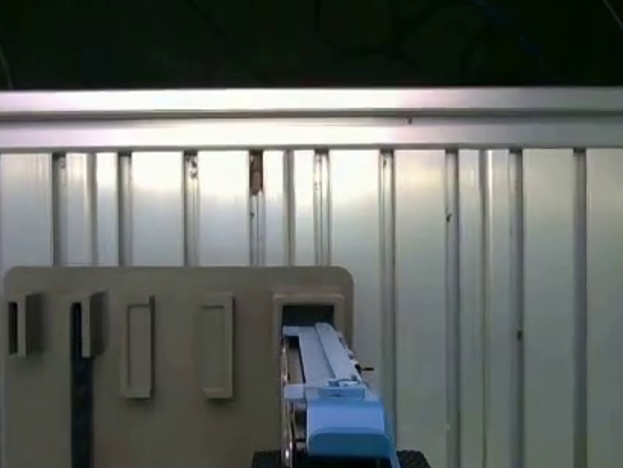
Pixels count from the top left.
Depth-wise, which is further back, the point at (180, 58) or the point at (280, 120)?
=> Farther: the point at (180, 58)
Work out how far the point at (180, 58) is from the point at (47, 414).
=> They're about 97.1 centimetres apart.
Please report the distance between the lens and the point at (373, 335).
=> Its depth is about 37.0 centimetres.
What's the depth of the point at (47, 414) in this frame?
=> 35.3 centimetres from the camera.
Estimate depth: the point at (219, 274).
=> Its depth is about 35.8 centimetres.
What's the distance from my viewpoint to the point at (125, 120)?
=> Close to 36.6 centimetres.
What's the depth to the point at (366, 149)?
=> About 37.3 centimetres.
